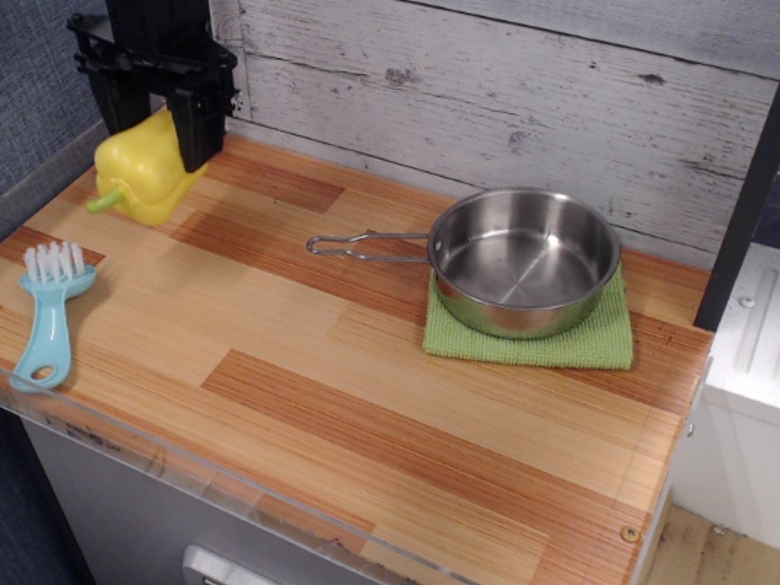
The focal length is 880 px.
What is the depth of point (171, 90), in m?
0.450
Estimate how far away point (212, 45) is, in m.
0.435
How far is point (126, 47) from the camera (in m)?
0.436
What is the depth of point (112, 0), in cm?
42.2
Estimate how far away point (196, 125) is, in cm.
44.4
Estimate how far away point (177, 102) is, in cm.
43.9
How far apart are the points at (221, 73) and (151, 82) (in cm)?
4.7
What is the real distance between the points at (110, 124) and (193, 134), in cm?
5.9
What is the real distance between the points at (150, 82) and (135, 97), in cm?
3.1
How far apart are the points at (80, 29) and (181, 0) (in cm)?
5.9
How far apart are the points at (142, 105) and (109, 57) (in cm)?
3.6
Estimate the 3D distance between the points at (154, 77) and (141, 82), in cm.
1.1
